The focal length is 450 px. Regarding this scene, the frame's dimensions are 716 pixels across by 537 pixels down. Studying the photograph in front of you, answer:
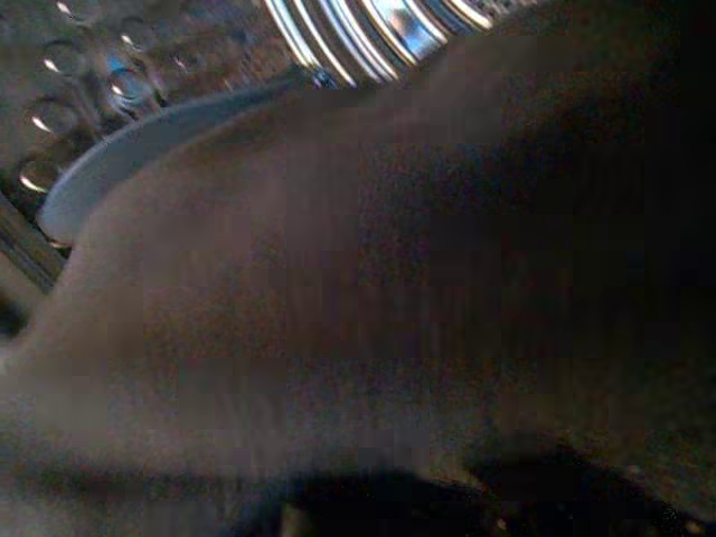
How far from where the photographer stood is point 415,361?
0.204ft

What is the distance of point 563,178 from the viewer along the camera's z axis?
6.7cm

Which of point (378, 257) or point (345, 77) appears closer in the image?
point (378, 257)

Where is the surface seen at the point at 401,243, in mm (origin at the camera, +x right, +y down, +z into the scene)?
(6, -3, 65)

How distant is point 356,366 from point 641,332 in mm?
37

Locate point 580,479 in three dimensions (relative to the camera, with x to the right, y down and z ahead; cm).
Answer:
(3.0, 2.9, 6.1)

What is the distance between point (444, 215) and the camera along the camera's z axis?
6.6cm

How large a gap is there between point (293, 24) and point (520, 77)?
1.334ft

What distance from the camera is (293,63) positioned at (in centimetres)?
43.9

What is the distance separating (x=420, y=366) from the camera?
0.204 feet

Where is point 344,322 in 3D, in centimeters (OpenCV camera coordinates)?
(-0.2, 0.8, 6.3)

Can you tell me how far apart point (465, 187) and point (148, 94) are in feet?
1.081

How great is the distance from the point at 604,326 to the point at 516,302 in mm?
11

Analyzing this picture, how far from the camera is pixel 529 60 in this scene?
0.082 metres

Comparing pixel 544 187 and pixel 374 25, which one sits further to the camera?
pixel 374 25

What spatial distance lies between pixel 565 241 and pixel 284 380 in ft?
0.144

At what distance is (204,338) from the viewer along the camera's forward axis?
2.59 inches

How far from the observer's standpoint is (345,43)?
1.426 ft

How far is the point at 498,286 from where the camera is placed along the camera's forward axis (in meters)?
0.063

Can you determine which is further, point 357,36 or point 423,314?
point 357,36
